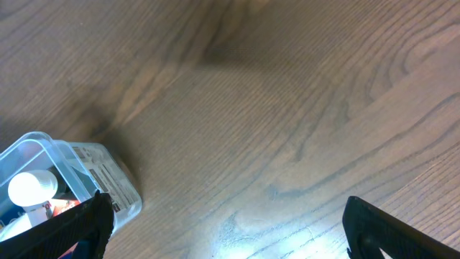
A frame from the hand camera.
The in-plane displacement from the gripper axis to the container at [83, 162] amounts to 15 centimeters to the left and 6 centimeters down.
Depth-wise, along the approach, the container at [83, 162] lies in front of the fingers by 13 centimeters.
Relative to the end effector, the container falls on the left.
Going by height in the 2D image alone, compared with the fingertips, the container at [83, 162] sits higher.
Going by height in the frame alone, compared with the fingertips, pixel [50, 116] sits higher.
